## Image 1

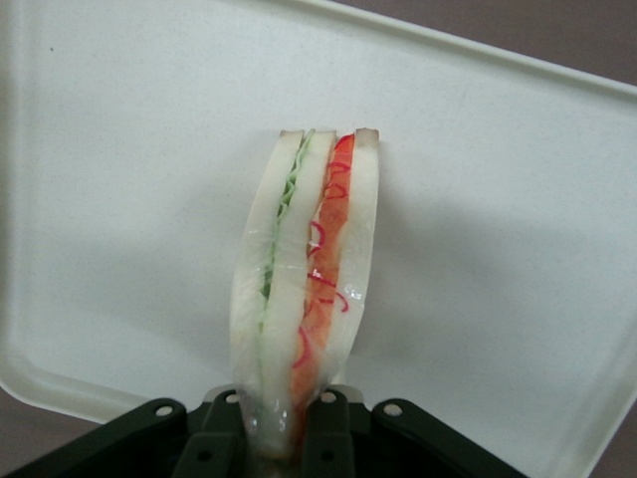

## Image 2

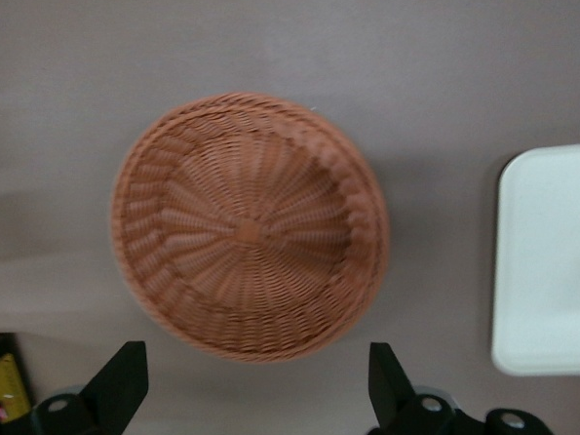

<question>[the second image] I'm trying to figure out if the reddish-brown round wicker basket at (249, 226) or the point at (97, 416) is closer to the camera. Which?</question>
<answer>point at (97, 416)</answer>
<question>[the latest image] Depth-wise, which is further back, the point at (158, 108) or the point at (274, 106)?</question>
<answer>point at (158, 108)</answer>
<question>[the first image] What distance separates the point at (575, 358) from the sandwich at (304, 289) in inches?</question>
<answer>7.5</answer>
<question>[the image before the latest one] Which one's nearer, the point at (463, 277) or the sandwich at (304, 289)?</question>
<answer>sandwich at (304, 289)</answer>
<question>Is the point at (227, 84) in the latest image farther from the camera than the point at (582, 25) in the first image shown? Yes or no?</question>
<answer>Yes.</answer>
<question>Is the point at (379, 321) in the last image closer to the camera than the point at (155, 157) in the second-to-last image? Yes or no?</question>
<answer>No.</answer>
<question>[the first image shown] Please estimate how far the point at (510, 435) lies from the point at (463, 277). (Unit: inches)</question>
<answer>4.4</answer>
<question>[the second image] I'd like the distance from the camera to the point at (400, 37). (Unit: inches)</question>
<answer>14.8</answer>
